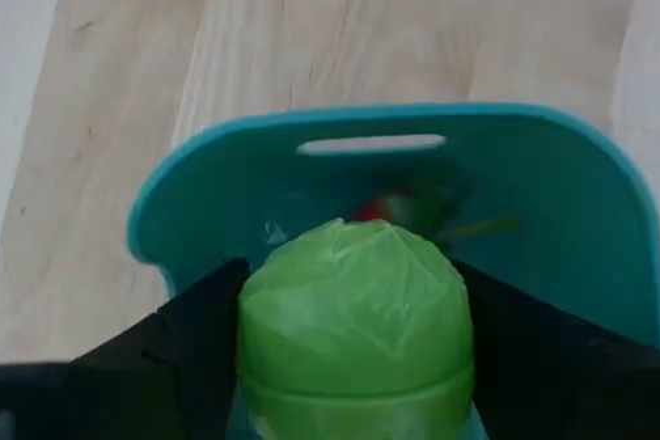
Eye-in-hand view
Query: Specify the displacement of the fingertips to the teal-blue rectangular plastic tub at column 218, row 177, resolved along the gripper's left-right, up-down and forward-back axes.
Options: 3 centimetres to the left; 3 centimetres up; 0 centimetres back | 3 centimetres to the right; 3 centimetres up; 0 centimetres back | 3 centimetres to the left; 3 centimetres down; 0 centimetres back | 3 centimetres to the right; 3 centimetres down; 0 centimetres back
Result: 3 centimetres to the left; 3 centimetres up; 0 centimetres back
Query: Estimate the camera's range to the clamped round bright green fruit.
Options: 4 centimetres | 7 centimetres | 14 centimetres
Result: 7 centimetres
